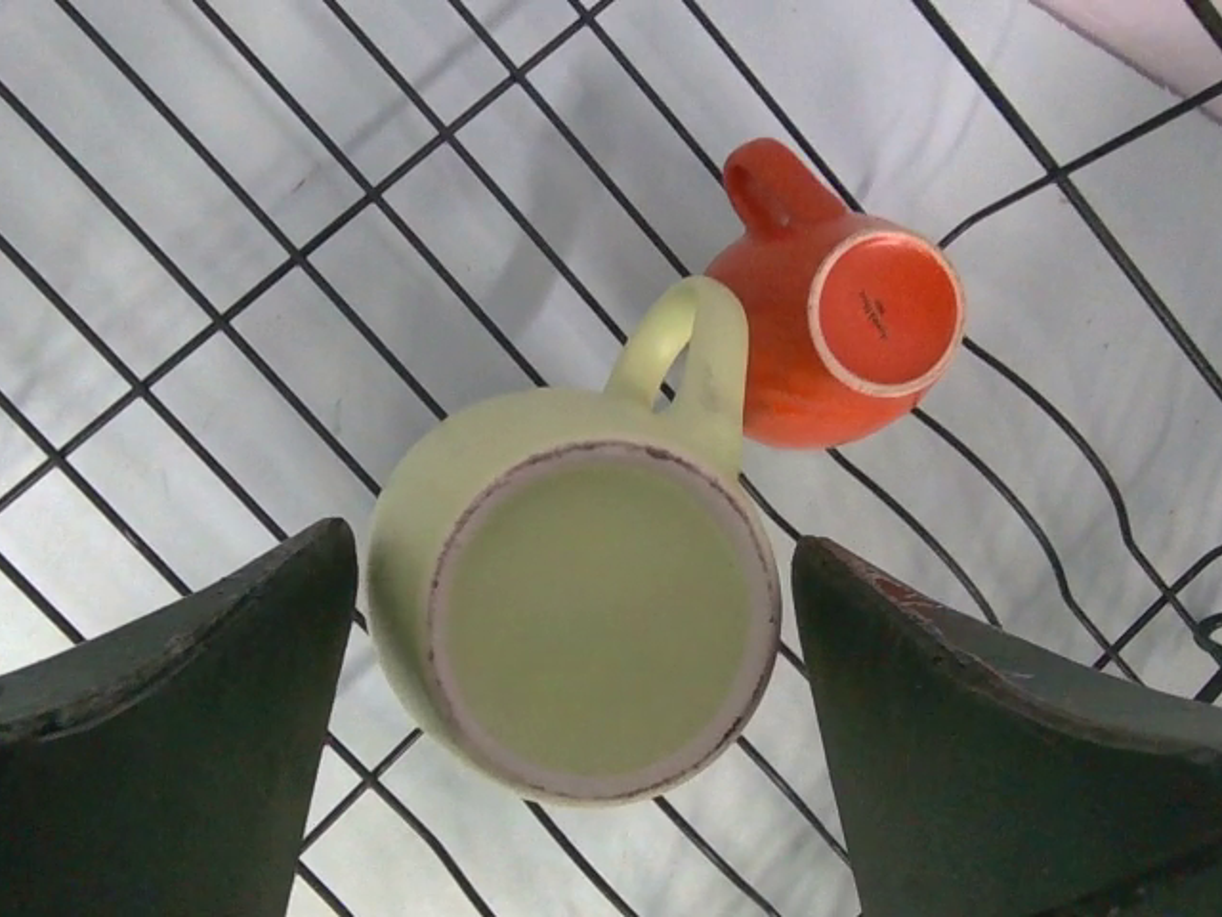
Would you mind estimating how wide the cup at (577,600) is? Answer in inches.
A gripper closing on the cup at (577,600) needs an opening of about 2.6in.
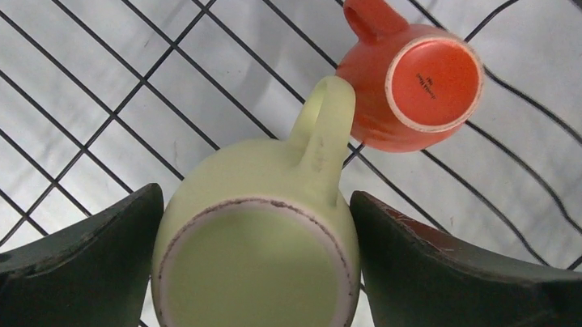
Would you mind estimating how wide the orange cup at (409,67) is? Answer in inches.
A gripper closing on the orange cup at (409,67) needs an opening of about 2.4in.
